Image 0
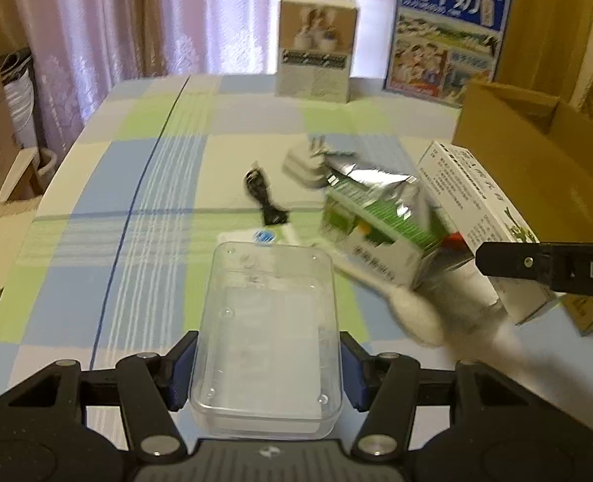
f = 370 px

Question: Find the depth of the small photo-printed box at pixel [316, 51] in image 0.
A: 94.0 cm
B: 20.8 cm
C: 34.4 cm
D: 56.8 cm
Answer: D

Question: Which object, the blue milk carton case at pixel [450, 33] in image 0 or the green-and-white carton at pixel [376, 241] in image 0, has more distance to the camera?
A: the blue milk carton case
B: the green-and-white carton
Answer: A

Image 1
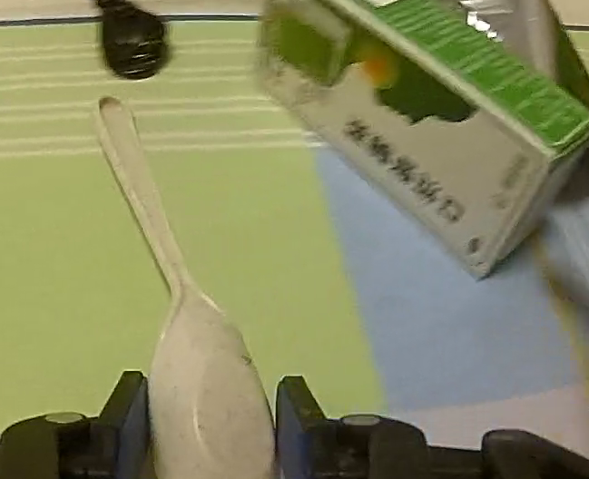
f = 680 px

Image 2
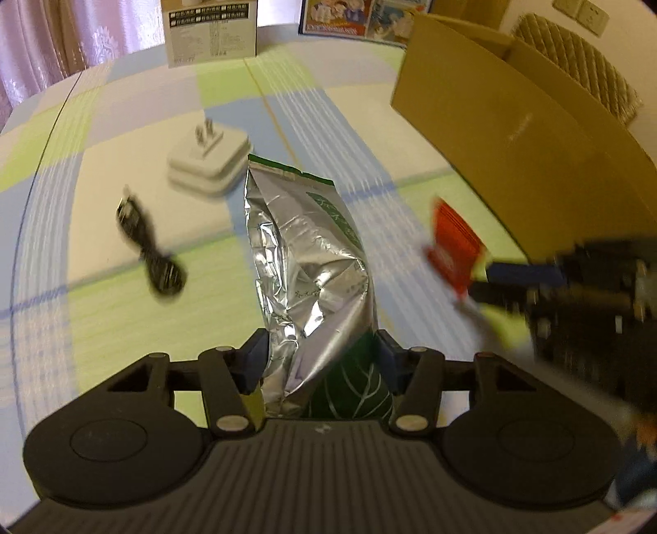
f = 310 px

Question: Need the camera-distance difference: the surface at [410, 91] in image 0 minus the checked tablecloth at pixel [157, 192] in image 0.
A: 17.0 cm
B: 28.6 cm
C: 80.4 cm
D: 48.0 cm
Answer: B

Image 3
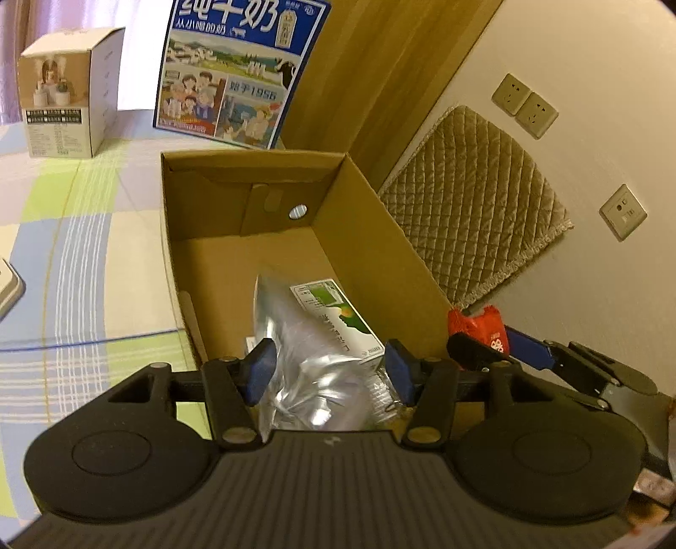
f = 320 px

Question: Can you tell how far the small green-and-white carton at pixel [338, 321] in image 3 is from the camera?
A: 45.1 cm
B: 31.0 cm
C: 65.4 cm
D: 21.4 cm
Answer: B

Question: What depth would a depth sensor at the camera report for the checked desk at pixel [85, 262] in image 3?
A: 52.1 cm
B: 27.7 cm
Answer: B

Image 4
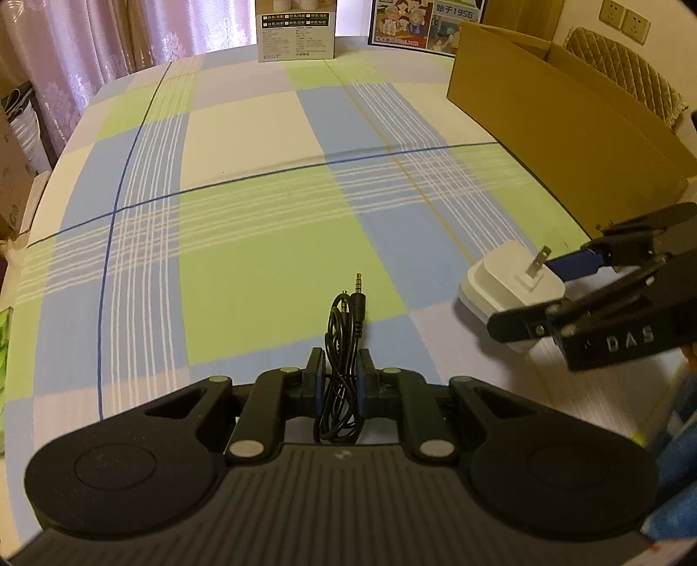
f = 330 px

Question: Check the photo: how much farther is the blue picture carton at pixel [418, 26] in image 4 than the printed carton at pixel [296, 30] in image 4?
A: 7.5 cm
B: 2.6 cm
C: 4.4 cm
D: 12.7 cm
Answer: A

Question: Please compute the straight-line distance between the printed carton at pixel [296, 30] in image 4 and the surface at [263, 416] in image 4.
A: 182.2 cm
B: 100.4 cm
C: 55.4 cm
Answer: C

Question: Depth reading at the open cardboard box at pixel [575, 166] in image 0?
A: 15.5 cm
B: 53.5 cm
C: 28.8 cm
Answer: C

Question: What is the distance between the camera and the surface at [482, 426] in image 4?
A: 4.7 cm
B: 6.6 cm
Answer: B

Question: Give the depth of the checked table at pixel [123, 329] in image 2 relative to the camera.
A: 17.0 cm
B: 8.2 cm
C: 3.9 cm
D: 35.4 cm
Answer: A

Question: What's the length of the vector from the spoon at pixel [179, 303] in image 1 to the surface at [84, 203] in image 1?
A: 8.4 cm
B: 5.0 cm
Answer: B

